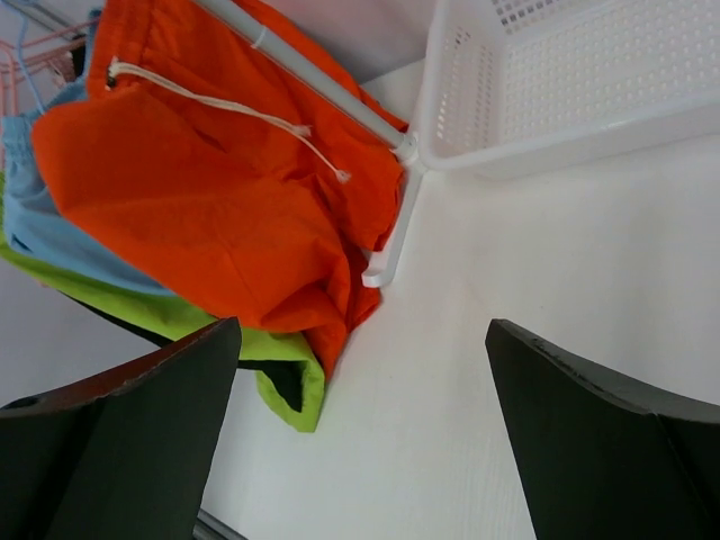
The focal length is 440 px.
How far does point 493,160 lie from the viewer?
0.405 meters

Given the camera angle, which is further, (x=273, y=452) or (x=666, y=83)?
(x=273, y=452)

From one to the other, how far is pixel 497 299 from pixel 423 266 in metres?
0.105

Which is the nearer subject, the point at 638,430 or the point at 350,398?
the point at 638,430

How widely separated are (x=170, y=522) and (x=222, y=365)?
1.68 inches

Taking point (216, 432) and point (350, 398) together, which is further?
point (350, 398)

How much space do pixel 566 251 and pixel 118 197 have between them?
16.96 inches

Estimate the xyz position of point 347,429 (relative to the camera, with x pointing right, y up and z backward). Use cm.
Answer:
(-2.8, -21.5, -52.1)

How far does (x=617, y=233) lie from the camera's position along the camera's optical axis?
15.73 inches

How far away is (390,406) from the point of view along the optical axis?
494mm

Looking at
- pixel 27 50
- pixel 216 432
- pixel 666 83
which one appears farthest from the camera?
pixel 27 50

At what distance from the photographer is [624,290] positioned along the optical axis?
0.381m

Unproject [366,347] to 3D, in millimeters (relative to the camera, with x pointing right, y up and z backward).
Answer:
(-5, -119, -538)

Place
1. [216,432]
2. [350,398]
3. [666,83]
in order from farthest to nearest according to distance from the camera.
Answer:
1. [350,398]
2. [666,83]
3. [216,432]

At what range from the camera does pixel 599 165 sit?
427 mm

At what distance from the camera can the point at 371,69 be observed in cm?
70.0

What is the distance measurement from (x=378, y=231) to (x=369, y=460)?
0.878ft

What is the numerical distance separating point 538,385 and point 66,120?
1.510 feet

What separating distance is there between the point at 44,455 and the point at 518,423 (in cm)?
10.7

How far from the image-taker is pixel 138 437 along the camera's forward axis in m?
0.087

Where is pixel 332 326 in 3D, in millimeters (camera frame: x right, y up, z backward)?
(-43, -89, -509)

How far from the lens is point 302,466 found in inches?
21.59

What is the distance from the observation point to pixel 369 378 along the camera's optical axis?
522mm
